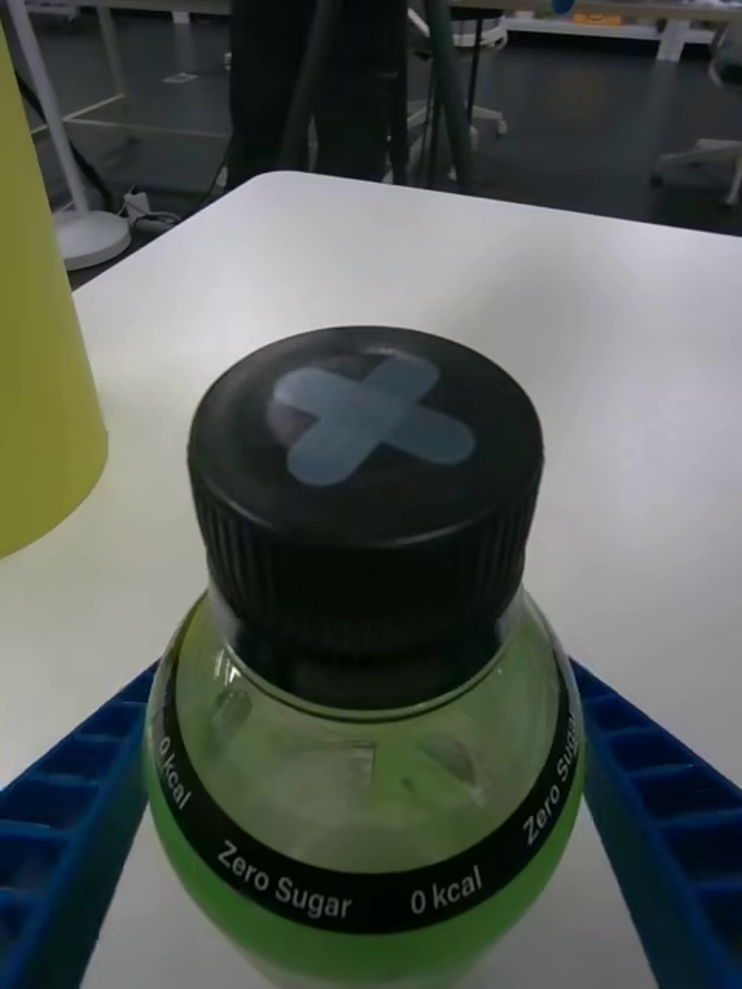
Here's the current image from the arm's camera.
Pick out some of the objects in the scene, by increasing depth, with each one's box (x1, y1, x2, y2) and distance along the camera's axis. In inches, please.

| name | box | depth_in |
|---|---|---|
| yellow cylinder | [0, 28, 107, 558] | 11.7 |
| white lamp stand | [8, 0, 131, 270] | 87.7 |

